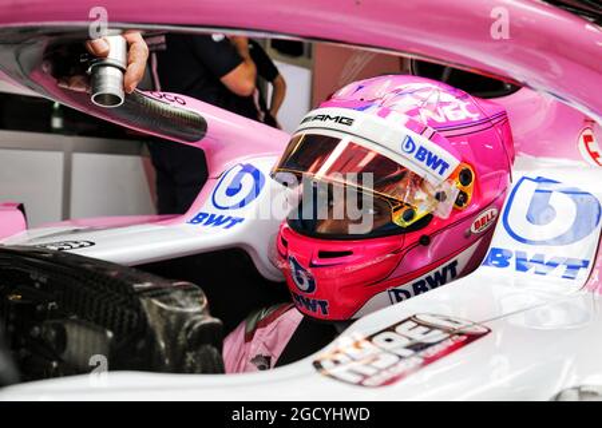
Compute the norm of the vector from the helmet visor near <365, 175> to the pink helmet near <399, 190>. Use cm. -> 4.4 cm
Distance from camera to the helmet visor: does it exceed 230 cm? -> no
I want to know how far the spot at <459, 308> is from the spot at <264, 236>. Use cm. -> 49.4 cm
